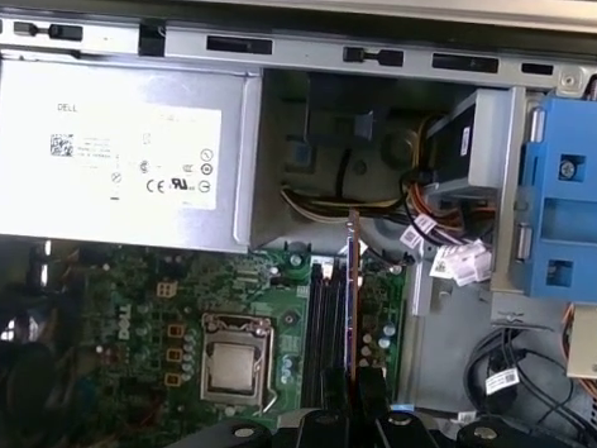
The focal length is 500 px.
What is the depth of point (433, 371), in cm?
38.4
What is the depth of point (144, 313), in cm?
36.2
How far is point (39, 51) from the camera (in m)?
0.21
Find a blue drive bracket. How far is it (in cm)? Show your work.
Location: (581, 176)
Edge pixels: (566, 301), (589, 101)
Size in the image = √((589 - 566)² + (301 - 101)²) = 201 px
Actual size ≈ 8.2 cm
Depth = focal length × actual size / size in the image = 500 × 8.2 / 201 = 20.4 cm
